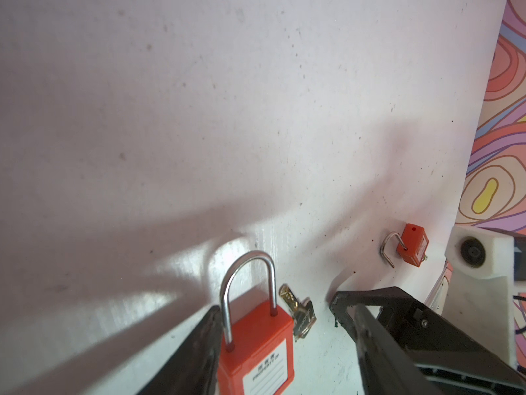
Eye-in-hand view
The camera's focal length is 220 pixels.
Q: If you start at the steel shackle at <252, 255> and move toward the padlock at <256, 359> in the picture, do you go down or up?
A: Down.
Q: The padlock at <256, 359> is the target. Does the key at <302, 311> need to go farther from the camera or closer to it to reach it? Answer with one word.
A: Closer.
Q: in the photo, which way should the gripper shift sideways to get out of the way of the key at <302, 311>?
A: Left.
